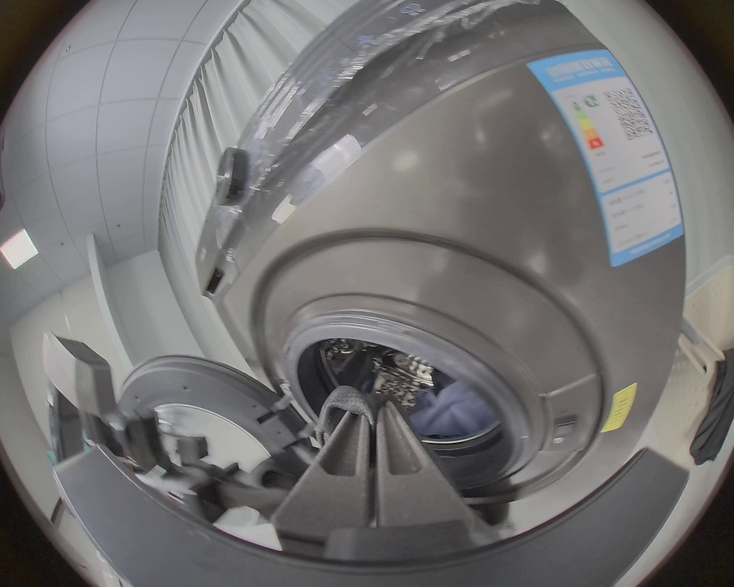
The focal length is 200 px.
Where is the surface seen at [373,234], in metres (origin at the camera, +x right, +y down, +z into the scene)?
(0.004, -0.037, 0.123)

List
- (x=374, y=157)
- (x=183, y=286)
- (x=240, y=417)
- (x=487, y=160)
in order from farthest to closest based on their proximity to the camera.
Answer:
(x=183, y=286) → (x=240, y=417) → (x=374, y=157) → (x=487, y=160)

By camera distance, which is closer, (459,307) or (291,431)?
(459,307)

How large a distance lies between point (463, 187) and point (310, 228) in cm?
10.5

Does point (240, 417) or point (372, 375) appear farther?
point (372, 375)

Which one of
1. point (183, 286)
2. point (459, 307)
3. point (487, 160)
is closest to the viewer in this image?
point (487, 160)

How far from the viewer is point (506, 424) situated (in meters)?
0.123

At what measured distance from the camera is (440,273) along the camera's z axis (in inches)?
4.61

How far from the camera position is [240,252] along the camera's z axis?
0.202 metres

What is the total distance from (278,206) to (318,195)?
0.145 ft

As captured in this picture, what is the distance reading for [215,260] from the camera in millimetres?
231

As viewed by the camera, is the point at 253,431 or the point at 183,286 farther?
the point at 183,286

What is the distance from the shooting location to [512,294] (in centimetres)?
9.7

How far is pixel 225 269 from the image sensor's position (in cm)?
23.9

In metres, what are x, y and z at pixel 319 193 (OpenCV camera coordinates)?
(-0.032, -0.067, 0.124)

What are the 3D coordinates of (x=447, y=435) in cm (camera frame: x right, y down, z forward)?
(15.4, 27.2, 31.3)

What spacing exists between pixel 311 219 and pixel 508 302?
140 millimetres

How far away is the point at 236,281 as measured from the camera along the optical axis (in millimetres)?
236

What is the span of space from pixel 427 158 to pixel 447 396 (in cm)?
38.9

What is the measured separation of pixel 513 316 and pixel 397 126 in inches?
4.92

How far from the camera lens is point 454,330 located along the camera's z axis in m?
0.127

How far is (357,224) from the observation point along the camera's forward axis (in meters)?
0.121

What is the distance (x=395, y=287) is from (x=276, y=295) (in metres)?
0.152
